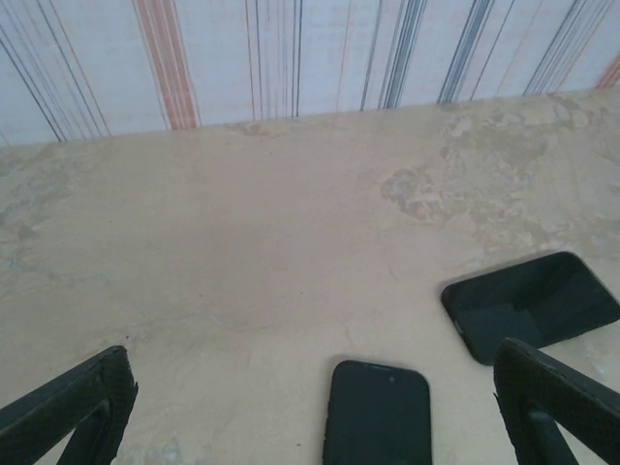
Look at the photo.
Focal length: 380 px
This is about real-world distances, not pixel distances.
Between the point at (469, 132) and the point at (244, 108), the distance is 28.8 centimetres.
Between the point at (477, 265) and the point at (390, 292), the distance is 9.4 centimetres.
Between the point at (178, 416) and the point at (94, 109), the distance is 33.8 centimetres.
